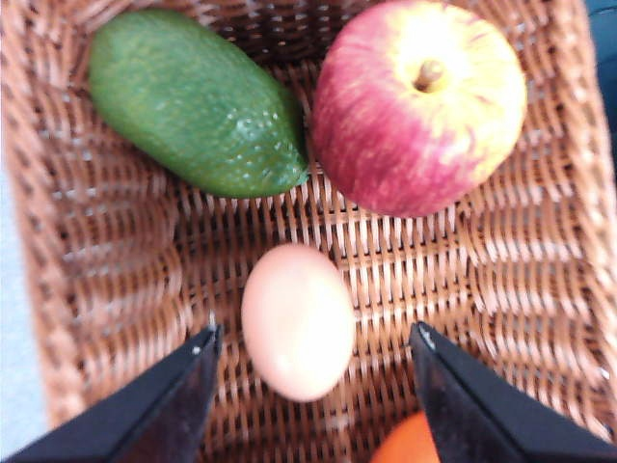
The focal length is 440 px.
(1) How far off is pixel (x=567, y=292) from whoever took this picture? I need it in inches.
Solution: 6.4in
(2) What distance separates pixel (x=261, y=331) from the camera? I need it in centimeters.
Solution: 16.1cm
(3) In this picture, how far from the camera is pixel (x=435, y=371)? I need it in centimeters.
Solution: 10.4cm
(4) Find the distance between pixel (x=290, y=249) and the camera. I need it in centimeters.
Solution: 16.8cm
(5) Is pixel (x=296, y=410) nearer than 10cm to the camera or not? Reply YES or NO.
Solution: NO
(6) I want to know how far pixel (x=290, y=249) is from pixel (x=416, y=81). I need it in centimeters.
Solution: 7.5cm
